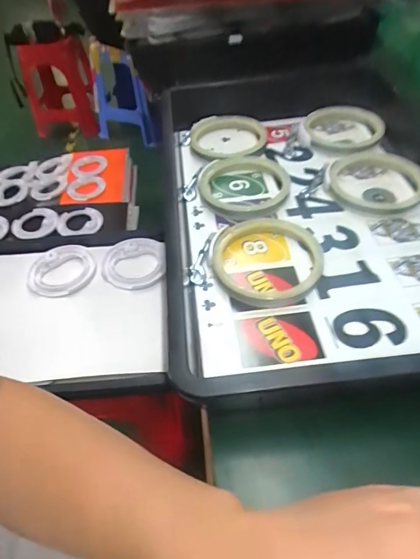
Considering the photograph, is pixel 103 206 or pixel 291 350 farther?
pixel 103 206

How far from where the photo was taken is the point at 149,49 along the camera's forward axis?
789 mm

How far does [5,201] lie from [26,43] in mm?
918

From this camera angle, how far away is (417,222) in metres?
0.49

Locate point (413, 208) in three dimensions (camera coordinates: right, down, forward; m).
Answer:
(0.263, -0.091, 0.499)

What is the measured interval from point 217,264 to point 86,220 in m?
0.86

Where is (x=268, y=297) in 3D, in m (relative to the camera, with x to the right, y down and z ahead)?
(0.063, 0.019, 0.414)

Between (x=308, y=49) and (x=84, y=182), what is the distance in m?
0.87

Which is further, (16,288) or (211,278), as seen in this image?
(16,288)

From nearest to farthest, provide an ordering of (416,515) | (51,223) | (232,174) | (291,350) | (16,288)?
(416,515) < (291,350) < (232,174) < (16,288) < (51,223)

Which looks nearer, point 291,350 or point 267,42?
point 291,350

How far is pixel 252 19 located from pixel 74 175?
0.82m

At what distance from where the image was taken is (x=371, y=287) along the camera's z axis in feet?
1.39

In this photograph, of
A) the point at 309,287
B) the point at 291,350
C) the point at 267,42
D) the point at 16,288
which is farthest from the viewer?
the point at 267,42

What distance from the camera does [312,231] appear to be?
48.5cm

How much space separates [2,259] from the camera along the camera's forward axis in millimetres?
818

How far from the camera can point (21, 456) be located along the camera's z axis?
9.77 inches

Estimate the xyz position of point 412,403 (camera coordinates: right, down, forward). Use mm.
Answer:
(164, 101, 314)

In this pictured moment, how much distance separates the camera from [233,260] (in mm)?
465

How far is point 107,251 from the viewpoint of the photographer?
83.2 cm

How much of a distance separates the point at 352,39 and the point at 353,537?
1.05 meters

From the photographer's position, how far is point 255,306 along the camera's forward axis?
0.42 meters

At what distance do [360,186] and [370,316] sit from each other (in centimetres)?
22.7
